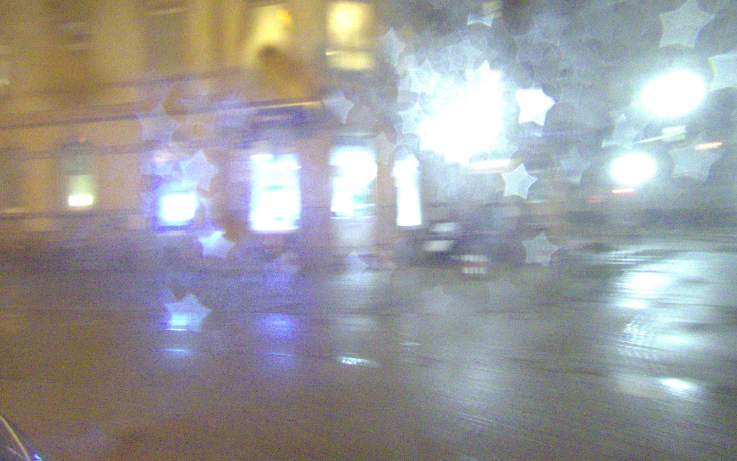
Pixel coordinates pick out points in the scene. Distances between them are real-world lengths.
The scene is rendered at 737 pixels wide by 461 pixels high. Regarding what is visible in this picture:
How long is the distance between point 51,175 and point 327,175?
9182 mm

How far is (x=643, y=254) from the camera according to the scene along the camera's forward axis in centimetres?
1468

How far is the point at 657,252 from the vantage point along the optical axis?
1540 centimetres

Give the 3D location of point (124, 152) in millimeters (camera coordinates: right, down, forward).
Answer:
(-7343, -2291, 13924)

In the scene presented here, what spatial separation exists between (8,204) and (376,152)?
12635 mm

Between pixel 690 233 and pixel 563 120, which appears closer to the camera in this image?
pixel 563 120

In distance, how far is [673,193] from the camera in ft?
184

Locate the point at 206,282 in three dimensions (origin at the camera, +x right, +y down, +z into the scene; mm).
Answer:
(-3848, 1201, 11047)

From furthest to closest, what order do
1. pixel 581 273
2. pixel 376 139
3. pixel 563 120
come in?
pixel 376 139
pixel 581 273
pixel 563 120

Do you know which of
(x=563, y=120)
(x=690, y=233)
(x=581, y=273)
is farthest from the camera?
(x=690, y=233)

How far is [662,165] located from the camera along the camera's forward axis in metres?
57.2

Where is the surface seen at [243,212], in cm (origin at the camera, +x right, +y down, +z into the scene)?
(-348, -50, 1283)

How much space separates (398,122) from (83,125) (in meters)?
9.82

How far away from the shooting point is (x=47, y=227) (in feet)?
48.4

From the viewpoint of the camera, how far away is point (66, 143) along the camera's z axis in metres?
14.5

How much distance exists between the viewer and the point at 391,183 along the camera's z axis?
12.9 metres

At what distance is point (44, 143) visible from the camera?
1473 cm

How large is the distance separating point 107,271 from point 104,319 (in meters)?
1.38

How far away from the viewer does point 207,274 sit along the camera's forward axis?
12617 millimetres

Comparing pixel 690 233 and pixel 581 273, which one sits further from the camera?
pixel 690 233

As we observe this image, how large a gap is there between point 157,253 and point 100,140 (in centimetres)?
390

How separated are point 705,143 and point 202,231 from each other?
5819cm
